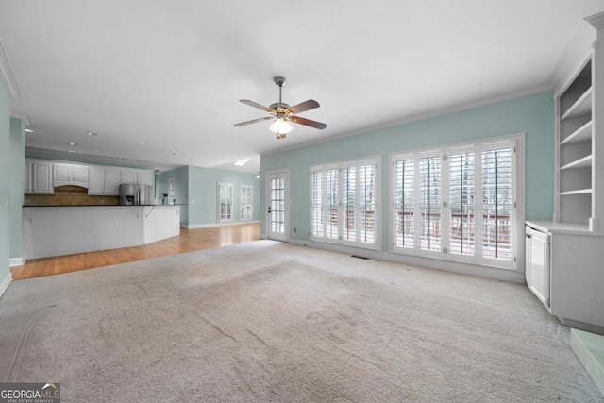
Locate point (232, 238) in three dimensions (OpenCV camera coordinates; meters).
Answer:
(-2.11, 1.12, 7.26)

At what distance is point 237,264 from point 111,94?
319 centimetres

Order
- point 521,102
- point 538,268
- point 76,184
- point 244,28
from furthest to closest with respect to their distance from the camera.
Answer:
point 76,184 → point 521,102 → point 538,268 → point 244,28

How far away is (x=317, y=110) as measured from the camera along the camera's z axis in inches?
158

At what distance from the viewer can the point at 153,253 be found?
523 centimetres

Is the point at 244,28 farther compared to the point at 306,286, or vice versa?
the point at 306,286

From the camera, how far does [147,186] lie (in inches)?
340

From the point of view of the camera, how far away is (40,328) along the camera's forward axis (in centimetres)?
213

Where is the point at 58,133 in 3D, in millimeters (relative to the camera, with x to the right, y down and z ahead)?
(-5346, -1495, 5250)

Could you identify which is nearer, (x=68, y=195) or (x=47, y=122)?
(x=47, y=122)

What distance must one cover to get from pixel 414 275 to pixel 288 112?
3066 mm

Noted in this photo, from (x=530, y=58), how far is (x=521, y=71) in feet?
0.93

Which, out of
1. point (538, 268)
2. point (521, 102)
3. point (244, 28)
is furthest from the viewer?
point (521, 102)

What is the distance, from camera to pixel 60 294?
114 inches

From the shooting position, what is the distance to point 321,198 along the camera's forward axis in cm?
581

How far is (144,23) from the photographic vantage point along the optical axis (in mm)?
2045

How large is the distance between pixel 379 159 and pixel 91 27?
439 centimetres

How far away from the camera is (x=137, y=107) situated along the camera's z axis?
3.84 m

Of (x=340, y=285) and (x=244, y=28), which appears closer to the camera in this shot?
(x=244, y=28)

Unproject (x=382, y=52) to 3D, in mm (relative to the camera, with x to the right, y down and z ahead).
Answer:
(829, -1533, 2453)

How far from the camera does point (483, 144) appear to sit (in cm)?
364

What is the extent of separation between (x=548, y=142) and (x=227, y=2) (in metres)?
4.17

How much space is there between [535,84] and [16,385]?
5.77 m
